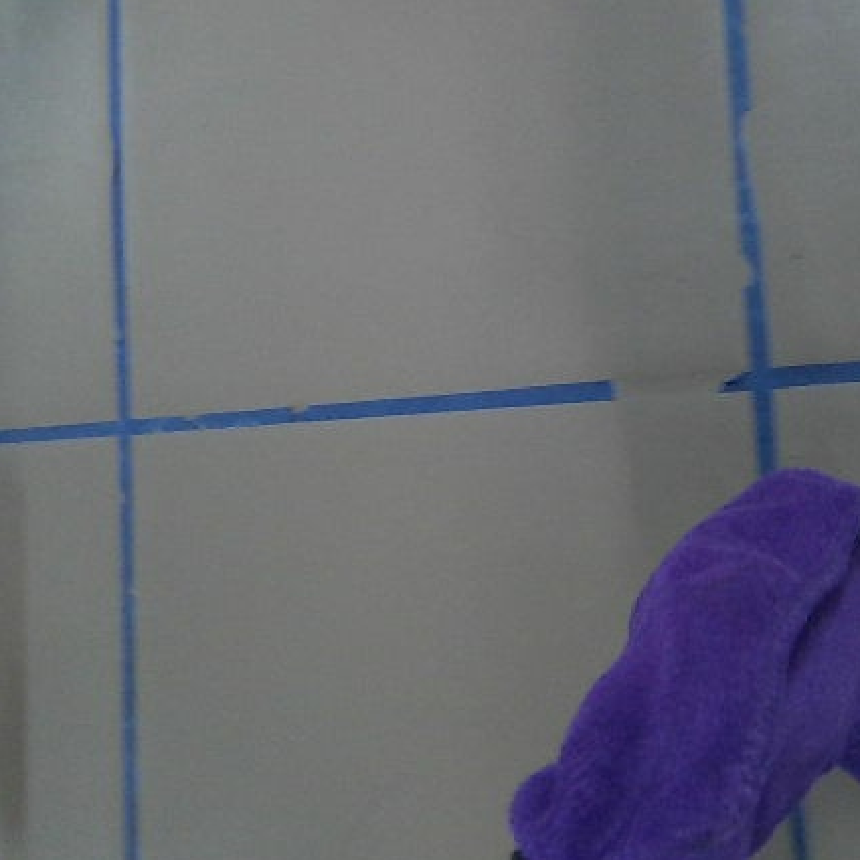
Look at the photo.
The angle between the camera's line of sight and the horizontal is 63°.
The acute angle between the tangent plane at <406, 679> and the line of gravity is 90°.
